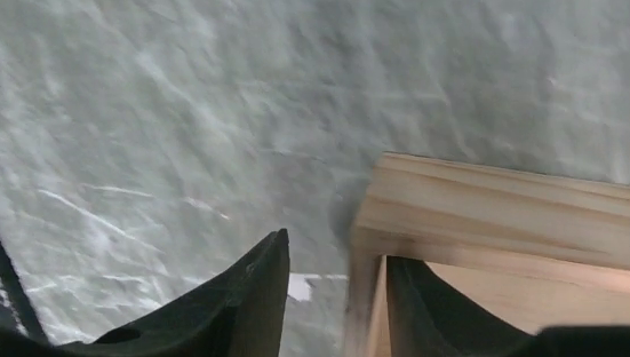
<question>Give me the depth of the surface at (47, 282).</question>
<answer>The depth is 0.226 metres.</answer>
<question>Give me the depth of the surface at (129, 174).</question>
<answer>The depth is 0.190 metres.</answer>
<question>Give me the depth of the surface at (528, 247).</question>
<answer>The depth is 0.115 metres.</answer>
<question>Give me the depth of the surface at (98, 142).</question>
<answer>The depth is 0.187 metres.</answer>
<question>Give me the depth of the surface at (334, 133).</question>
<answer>The depth is 0.162 metres.</answer>
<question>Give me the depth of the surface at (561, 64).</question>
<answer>The depth is 0.135 metres.</answer>
